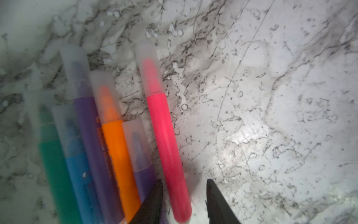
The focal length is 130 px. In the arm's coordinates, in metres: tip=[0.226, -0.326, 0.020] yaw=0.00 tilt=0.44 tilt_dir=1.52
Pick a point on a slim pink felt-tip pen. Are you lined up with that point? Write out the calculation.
Slim pink felt-tip pen: pixel (166, 145)
Going straight down, the gripper lands at: (183, 184)
Gap right in the image ≈ -0.012 m
Gap up in the image ≈ 0.028 m
Image right, in the arm's axes = (cos(yaw), sin(yaw)) = (cos(0.00), sin(0.00)) = (1.000, 0.000)
Image up, in the arm's axes = (-sin(yaw), cos(yaw)) = (0.000, 1.000)
Move = gap right * image right + gap up * image up = -0.012 * (1.000, 0.000) + 0.028 * (0.000, 1.000) = (-0.012, 0.028) m
New position = tip + move = (0.226, -0.326) + (-0.012, 0.028) = (0.214, -0.298) m
Length of the move = sqrt((-0.012)^2 + 0.028^2) = 0.030 m
Lined up (within 0.02 m)? 0.030 >= 0.02, so no
